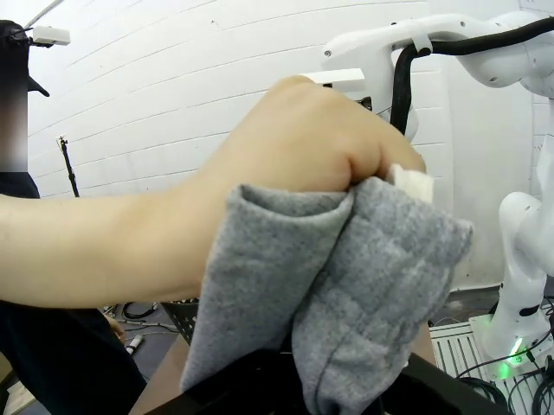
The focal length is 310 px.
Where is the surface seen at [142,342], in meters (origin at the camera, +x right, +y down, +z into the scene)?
(-0.899, 0.882, 1.856)

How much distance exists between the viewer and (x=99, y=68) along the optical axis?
169.9 cm

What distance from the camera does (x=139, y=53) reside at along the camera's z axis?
162.3 cm

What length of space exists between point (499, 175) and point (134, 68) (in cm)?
227.1

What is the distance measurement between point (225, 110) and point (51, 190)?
1.722 metres

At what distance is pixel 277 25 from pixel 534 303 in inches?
64.00

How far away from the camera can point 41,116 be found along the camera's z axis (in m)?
1.914

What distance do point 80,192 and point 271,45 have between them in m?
1.754

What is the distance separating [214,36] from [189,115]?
47.9 cm

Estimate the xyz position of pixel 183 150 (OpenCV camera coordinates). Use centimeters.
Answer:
(-55.0, -36.6, 180.0)

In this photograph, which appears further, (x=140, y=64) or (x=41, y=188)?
(x=41, y=188)

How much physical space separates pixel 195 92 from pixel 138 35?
560 mm

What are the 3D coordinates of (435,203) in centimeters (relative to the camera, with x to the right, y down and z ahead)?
(91.6, -4.8, 163.9)

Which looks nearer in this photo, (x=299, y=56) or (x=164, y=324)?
(x=299, y=56)

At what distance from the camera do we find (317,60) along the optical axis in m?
1.496

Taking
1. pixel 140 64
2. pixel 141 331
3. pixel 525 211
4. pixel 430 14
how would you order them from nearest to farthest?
1. pixel 525 211
2. pixel 430 14
3. pixel 140 64
4. pixel 141 331

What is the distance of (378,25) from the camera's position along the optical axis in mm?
1364

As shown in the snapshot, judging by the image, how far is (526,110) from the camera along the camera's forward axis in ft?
4.225

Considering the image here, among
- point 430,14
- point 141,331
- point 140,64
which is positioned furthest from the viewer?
point 141,331

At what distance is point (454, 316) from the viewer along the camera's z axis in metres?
1.631

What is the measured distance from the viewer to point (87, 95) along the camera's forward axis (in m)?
1.788

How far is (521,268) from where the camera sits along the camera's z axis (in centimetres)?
51.8
